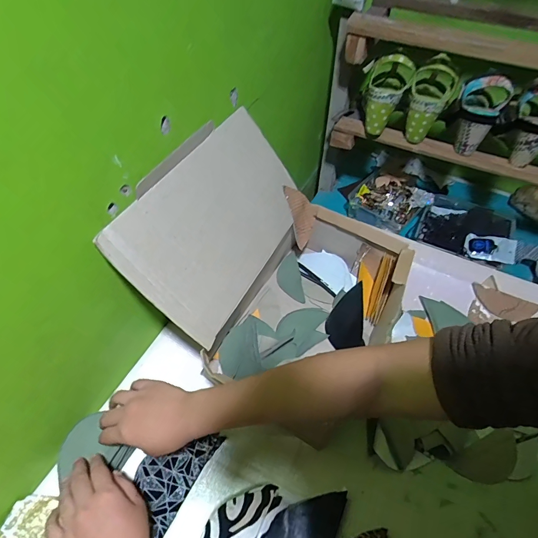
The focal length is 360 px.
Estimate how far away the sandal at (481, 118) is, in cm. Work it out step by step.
Edge pixels: (505, 75), (454, 151)
True size ≈ 16.7 cm
Size in pixels = sqrt((505 - 454)^2 + (151 - 75)^2) = 92 px
Distance from the camera = focal length * true size / size in pixels = 360 * 16.7 / 92 = 65.3 cm
